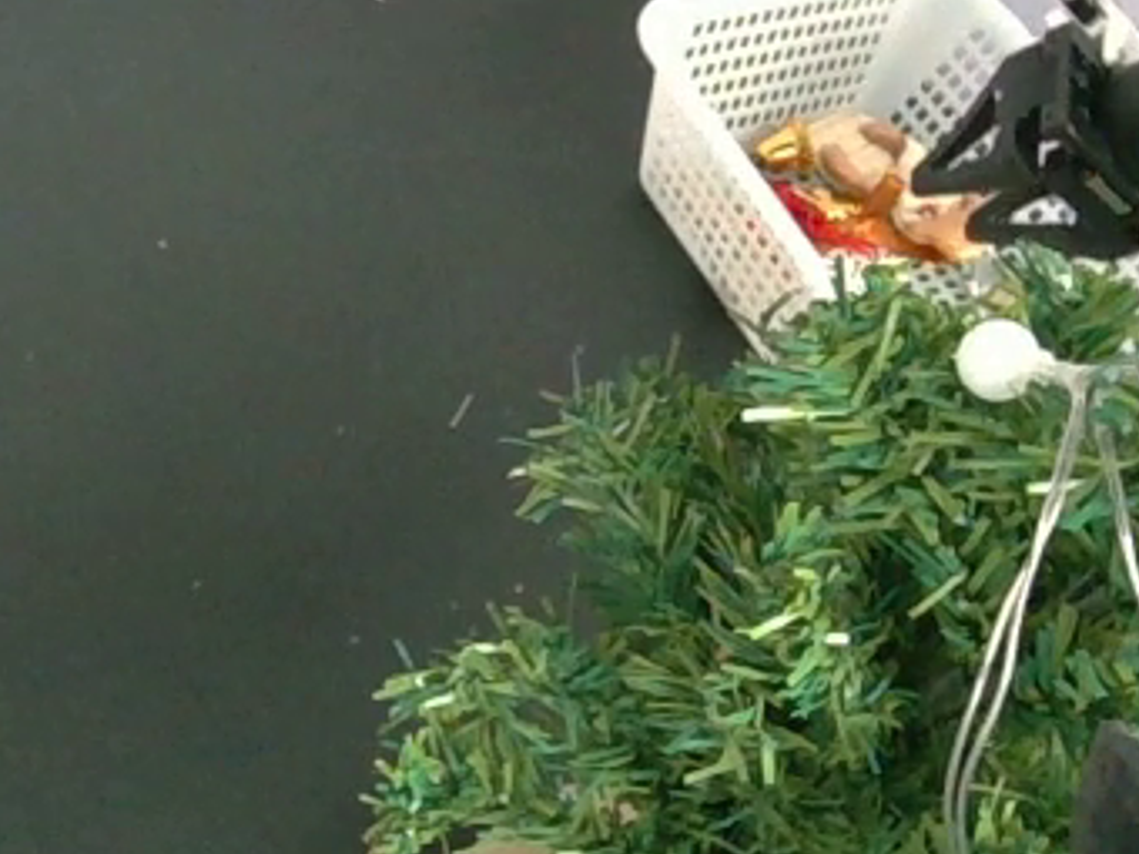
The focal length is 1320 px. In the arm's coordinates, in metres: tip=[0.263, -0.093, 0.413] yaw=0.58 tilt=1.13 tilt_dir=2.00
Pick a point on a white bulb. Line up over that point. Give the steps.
White bulb: at (1003, 360)
Where the gripper would land: below the picture
Offset right in the picture ~ 0.120 m
Offset up in the picture ~ 0.119 m
Picture right, in the arm's axes = (cos(yaw), sin(yaw)) = (cos(0.58), sin(0.58)) = (0.836, 0.548)
Picture up, in the arm's axes = (-sin(yaw), cos(yaw)) = (-0.548, 0.836)
Move = offset right * picture right + offset up * picture up = 0.120 * (0.836, 0.548) + 0.119 * (-0.548, 0.836) = (0.035, 0.165) m
Target = tip + move = (0.263, -0.093) + (0.035, 0.165) = (0.298, 0.072) m
Distance to move = sqrt(0.035**2 + 0.165**2) = 0.169 m
Lined up before moving (within 0.02 m)? 0.169 >= 0.02, so no
